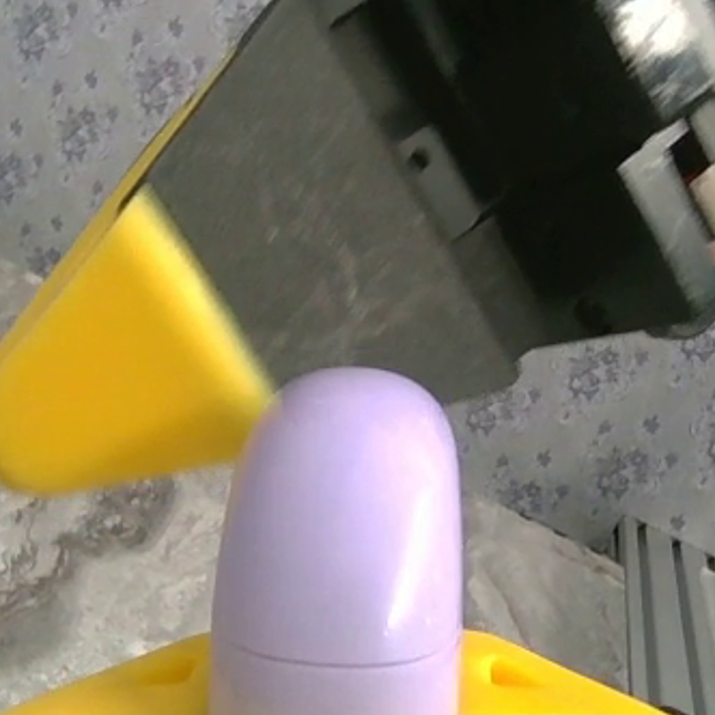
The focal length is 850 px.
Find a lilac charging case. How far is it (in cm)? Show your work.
Location: (334, 606)
Edges: (212, 626), (461, 626)
Apparent size = 461 - 212 = 249 px
Actual size ~ 2.1 cm
Distance = focal length * actual size / apparent size = 850 * 2.1 / 249 = 7.2 cm
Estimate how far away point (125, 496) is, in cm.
48.5
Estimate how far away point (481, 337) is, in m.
0.112
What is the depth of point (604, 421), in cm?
66.4
